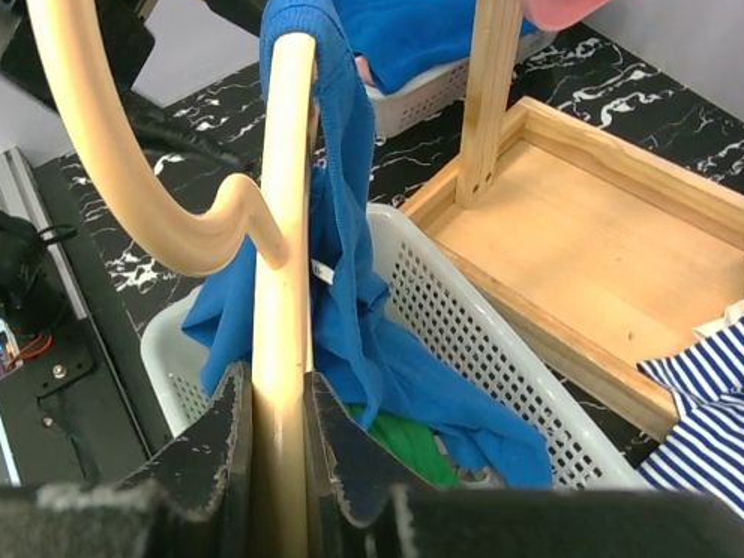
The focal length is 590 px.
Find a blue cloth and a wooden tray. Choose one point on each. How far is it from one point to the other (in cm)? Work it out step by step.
Blue cloth: at (474, 432), depth ≈ 44.9 cm
Wooden tray: at (605, 249), depth ≈ 59.3 cm
Offset in the image plane ≈ 23.6 cm
Depth offset = 59.3 - 44.9 = 14.4 cm
Straight-line distance = √(offset in the image plane² + depth offset²) = √(23.6² + 14.4²) = 27.6 cm
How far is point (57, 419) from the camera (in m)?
0.593
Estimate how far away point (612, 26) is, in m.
0.744
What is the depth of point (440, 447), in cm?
45.7
